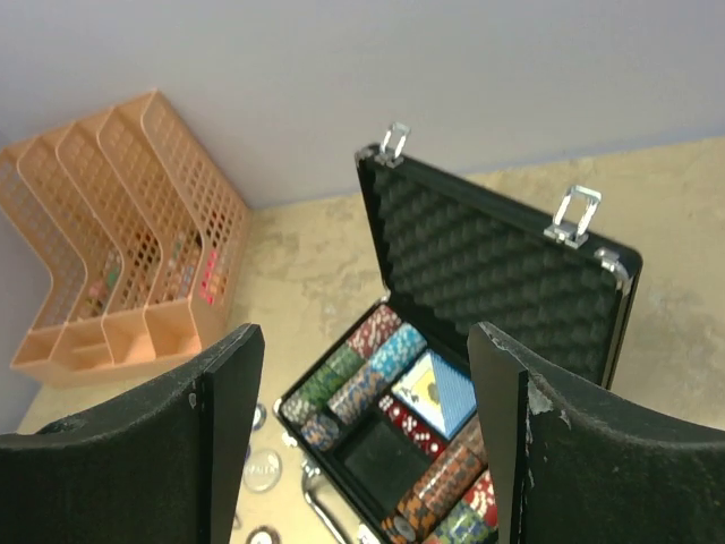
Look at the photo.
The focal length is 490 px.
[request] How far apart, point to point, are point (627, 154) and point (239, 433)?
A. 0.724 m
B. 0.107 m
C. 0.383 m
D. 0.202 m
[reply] A.
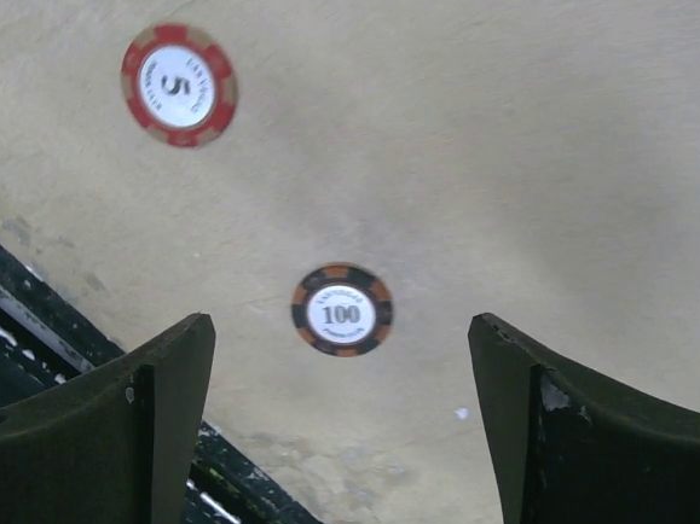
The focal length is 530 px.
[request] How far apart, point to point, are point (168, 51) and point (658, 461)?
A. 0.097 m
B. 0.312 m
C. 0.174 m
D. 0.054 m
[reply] C.
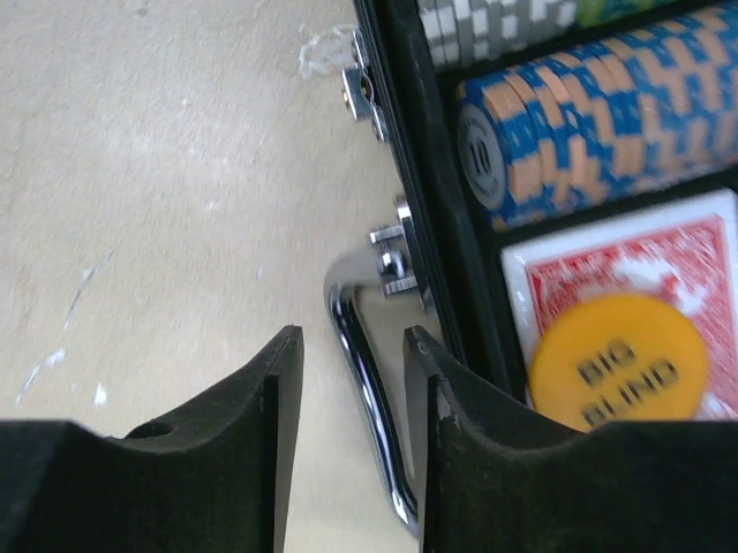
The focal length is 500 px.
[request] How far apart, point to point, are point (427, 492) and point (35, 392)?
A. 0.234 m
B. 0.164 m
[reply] B.
